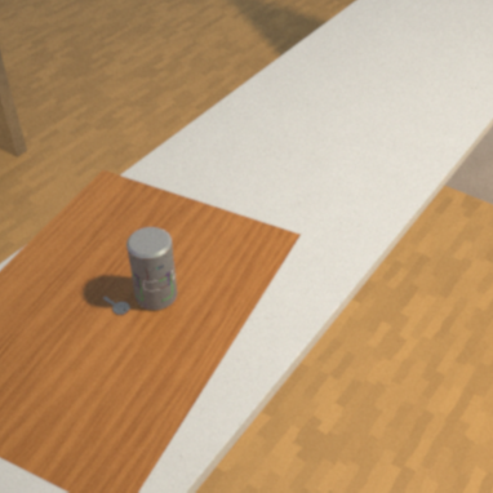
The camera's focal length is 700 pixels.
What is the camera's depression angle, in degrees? 44°
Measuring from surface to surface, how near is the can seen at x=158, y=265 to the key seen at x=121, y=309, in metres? 0.013 m
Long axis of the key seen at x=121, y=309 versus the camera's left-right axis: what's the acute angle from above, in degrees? 38°
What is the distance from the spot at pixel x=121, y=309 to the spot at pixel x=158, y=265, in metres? 0.117 m
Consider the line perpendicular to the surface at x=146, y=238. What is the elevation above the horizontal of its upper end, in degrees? 90°
